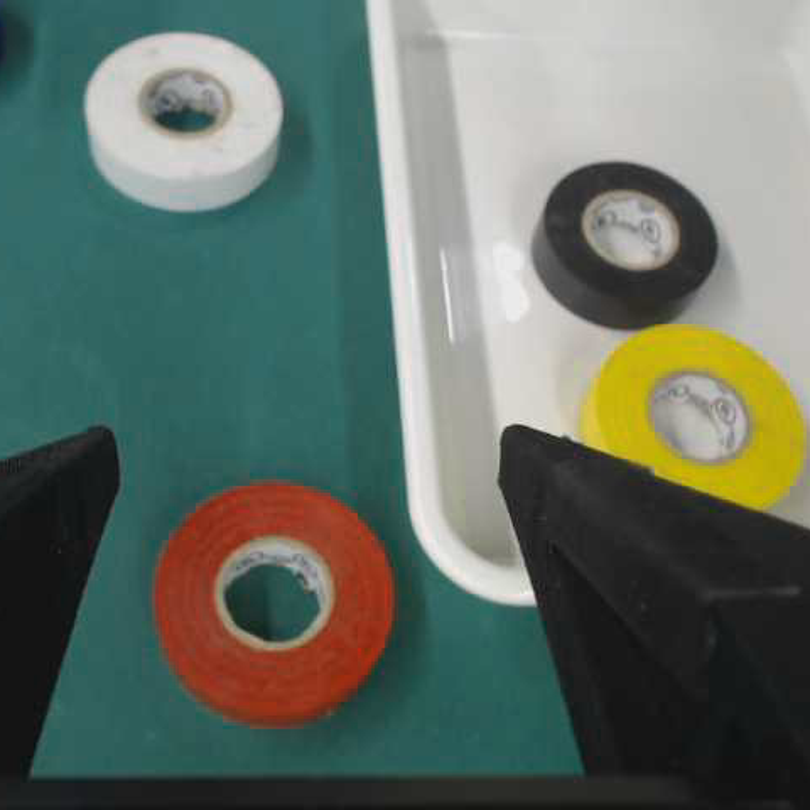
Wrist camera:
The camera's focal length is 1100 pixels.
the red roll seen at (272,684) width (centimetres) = 7
